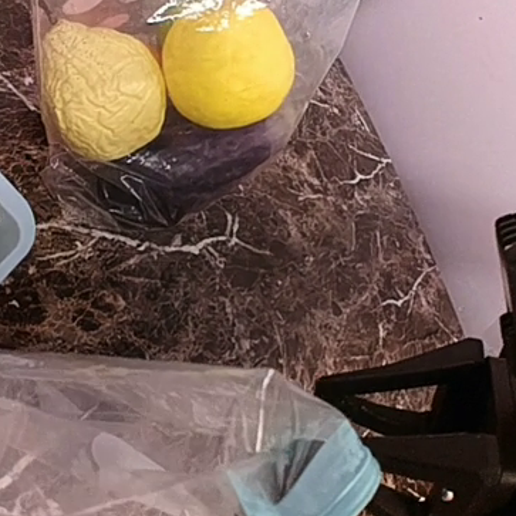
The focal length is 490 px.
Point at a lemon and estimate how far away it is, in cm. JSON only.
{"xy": [226, 57], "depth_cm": 23.9}
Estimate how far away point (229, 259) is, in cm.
39.9
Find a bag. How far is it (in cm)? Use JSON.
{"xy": [198, 0], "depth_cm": 19.6}
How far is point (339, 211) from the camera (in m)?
0.555
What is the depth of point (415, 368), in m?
0.203
